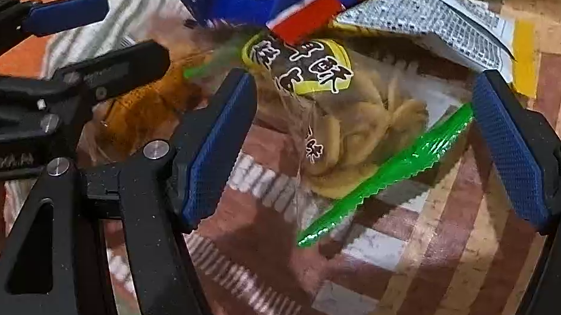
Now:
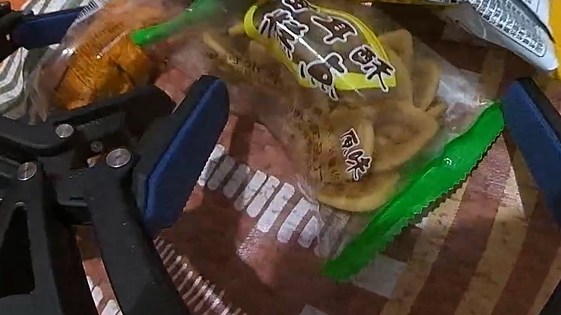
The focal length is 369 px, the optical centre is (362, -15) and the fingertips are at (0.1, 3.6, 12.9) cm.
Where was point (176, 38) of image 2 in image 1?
[214, 73]
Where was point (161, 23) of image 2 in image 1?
[198, 59]
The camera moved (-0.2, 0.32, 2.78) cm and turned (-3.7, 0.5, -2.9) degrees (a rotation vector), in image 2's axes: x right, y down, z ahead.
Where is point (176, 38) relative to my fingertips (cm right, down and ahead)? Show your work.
In image 1: (214, 73)
Lens distortion: too large to triangulate
Depth: about 12.8 cm
Right of the camera: about -7.1 cm
Down from the camera: about 2.0 cm
Offset = (right, down, depth) - fingertips = (-7.1, 2.0, 12.8) - (0.1, 3.6, 12.9) = (-7.2, -1.6, -0.1) cm
If I closed now, would that point be between the fingertips? no
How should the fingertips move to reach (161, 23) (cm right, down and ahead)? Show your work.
In image 1: (198, 59)
Lens distortion: too large to triangulate
Depth: about 13.4 cm
Right of the camera: about -8.2 cm
Down from the camera: about 1.6 cm
Offset = (right, down, depth) - fingertips = (-8.2, 1.6, 13.4) - (0.1, 3.6, 12.9) = (-8.3, -2.0, 0.5) cm
If I closed now, would that point be between the fingertips? no
